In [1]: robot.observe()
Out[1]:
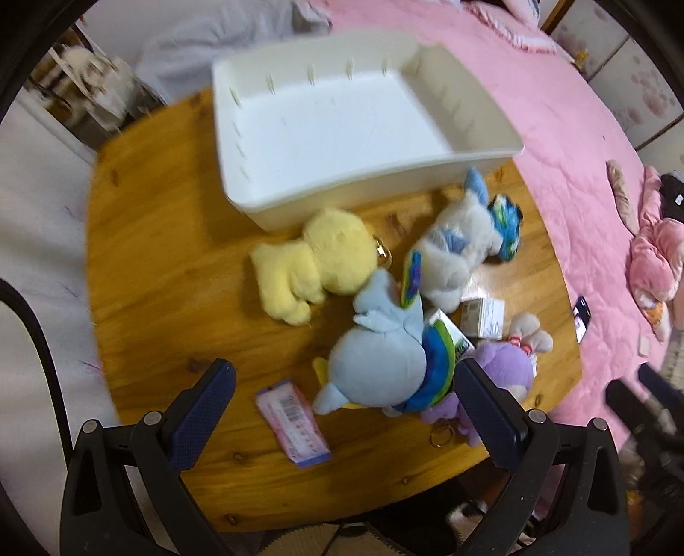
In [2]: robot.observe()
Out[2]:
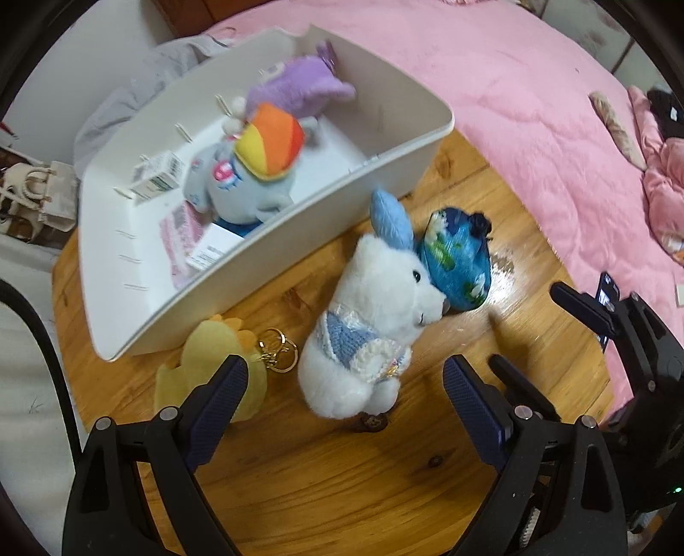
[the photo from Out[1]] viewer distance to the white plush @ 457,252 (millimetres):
206
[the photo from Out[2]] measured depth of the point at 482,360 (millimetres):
171
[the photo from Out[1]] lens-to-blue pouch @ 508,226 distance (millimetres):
228
